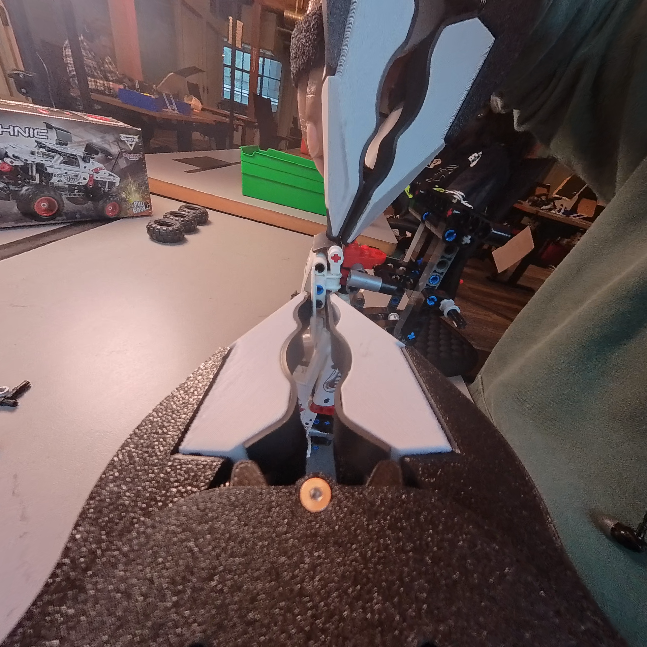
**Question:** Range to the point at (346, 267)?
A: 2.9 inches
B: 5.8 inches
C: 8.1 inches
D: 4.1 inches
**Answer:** B

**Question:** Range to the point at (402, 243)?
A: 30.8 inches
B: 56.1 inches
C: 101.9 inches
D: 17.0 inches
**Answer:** A

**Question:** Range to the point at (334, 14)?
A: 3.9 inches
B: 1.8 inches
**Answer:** A

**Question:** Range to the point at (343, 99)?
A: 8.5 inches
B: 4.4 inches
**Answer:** B

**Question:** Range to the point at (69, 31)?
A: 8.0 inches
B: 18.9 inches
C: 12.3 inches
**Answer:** B

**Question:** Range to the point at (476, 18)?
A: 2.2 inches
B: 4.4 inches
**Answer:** B

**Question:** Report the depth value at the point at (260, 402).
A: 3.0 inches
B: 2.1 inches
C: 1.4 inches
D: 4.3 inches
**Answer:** A

